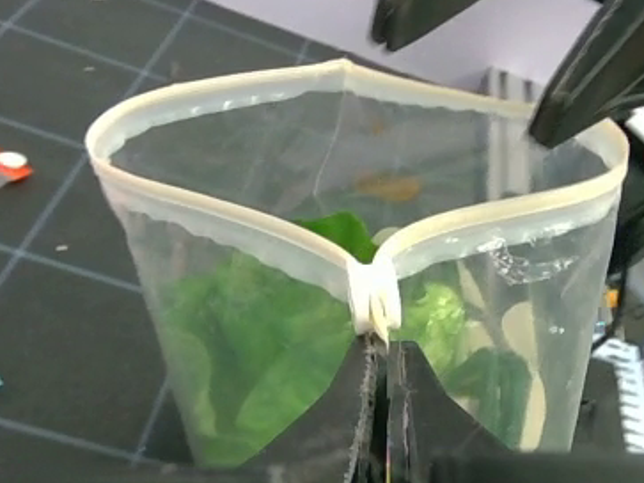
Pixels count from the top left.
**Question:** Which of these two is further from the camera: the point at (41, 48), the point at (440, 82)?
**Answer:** point at (440, 82)

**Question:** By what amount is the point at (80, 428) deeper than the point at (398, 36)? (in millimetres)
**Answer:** 213

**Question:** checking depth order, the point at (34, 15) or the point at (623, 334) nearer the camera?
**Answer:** point at (623, 334)

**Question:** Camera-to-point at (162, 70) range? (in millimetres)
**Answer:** 588

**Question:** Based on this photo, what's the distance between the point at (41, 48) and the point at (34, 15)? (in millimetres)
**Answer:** 47

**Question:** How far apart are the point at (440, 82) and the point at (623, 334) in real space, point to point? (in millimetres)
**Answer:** 353

